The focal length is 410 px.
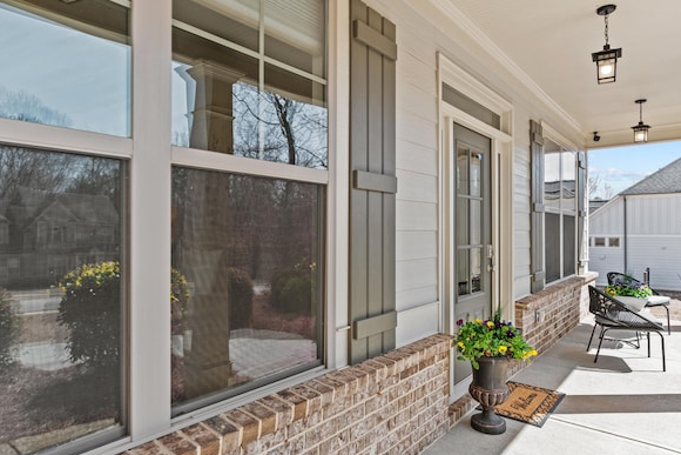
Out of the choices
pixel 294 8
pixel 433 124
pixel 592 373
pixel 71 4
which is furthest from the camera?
pixel 592 373

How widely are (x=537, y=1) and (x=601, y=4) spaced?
44 cm

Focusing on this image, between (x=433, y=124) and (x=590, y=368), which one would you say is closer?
(x=433, y=124)

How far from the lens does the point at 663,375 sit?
3.77 m

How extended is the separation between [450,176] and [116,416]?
250 centimetres

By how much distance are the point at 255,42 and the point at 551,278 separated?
5.01m

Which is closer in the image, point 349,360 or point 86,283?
point 86,283

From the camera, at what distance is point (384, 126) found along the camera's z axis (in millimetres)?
2318

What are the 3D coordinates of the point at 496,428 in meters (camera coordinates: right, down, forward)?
(1.02, 1.32, 2.69)

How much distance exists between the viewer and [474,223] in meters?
3.48

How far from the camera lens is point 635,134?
559cm

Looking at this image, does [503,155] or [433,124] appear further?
[503,155]

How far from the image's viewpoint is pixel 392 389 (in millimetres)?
2188

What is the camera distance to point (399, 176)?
2491 mm

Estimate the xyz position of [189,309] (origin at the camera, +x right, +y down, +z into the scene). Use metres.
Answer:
(-0.53, 0.29, 1.44)

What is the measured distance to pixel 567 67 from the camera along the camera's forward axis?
3948mm

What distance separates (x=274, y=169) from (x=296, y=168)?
131 millimetres

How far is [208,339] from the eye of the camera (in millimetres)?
1492

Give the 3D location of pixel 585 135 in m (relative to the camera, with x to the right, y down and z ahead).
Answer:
(3.98, -1.49, 6.75)

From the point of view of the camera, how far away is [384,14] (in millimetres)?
2378

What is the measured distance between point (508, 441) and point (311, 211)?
1.99m

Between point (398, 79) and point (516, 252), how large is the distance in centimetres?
241

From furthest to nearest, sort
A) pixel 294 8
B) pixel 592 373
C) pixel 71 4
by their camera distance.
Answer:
pixel 592 373 → pixel 294 8 → pixel 71 4
